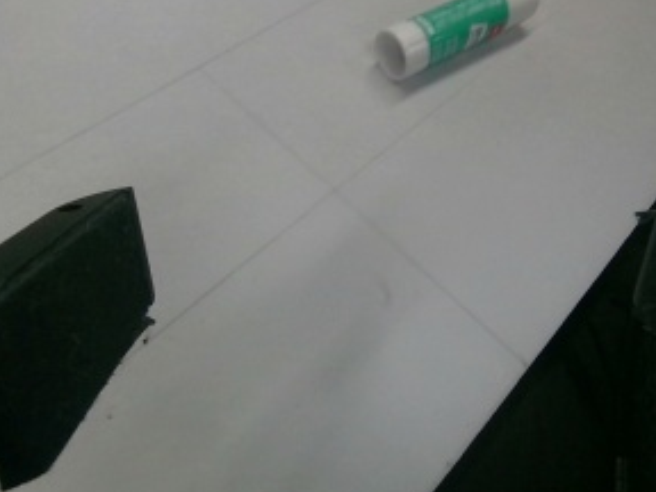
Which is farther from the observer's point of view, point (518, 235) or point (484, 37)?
point (484, 37)

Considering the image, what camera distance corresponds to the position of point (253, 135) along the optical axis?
8.90 inches

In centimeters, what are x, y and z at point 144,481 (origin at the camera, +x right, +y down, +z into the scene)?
(-5.9, 7.6, 16.1)

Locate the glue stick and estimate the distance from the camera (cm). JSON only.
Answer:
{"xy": [458, 14], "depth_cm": 24.0}

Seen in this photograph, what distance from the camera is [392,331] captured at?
7.49 inches

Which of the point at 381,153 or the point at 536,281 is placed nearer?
the point at 536,281

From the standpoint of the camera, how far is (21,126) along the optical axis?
217 millimetres

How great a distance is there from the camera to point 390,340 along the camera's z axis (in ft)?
0.62

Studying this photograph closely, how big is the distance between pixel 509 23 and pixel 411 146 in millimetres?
94

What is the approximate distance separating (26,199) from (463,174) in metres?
0.18

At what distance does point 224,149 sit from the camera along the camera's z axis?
8.73 inches

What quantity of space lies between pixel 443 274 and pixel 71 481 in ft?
0.49

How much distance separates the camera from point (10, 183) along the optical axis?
20.5 cm

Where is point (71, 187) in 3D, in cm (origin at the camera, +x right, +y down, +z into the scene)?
(-10.3, -2.3, 20.6)

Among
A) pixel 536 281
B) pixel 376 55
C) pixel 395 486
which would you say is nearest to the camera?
pixel 395 486

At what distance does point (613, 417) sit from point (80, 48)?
29.6 cm

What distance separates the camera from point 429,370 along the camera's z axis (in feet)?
0.61

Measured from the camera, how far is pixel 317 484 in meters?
0.16
